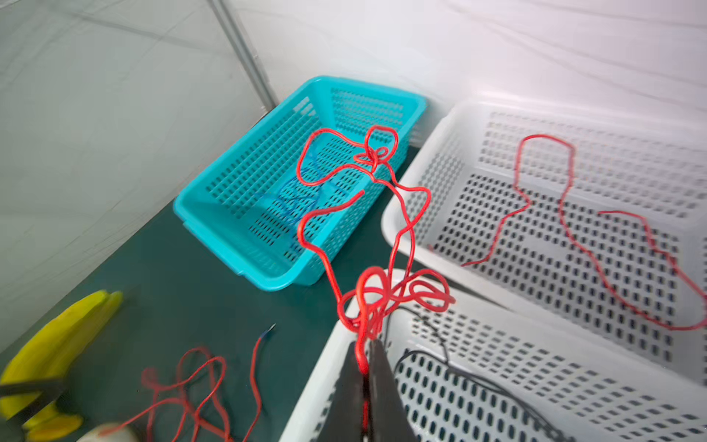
does the surface at (89,320) sit further than 0.8 metres away from the lens -> Nope.
Estimate the distance between the camera and the surface at (154,157). -> 0.528 metres.
Where along the depth axis is the surface at (253,48), counting from the camera? -> 0.591 metres.
